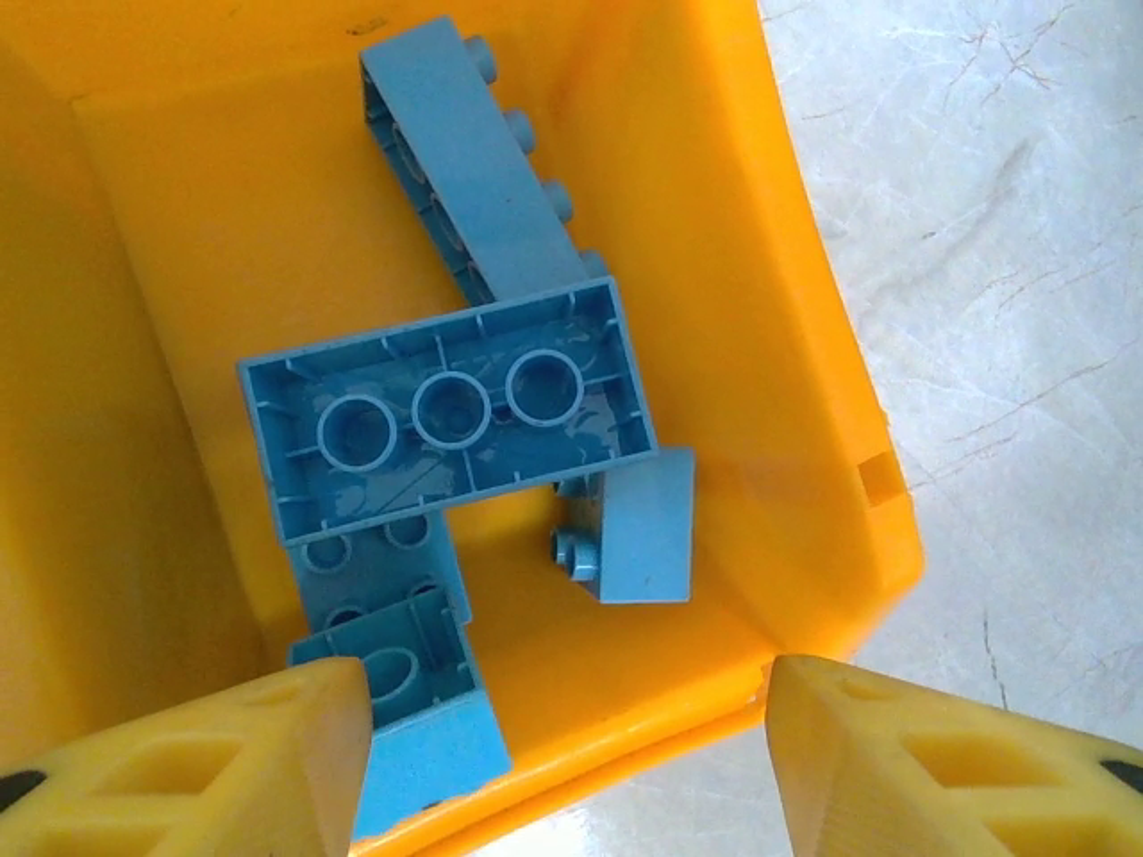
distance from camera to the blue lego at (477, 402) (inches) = 4.5
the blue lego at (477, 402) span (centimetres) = 6.1
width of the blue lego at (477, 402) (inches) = 1.2
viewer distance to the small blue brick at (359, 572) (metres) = 0.127
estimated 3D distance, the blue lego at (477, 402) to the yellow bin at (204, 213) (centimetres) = 8.7
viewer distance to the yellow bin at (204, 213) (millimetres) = 153
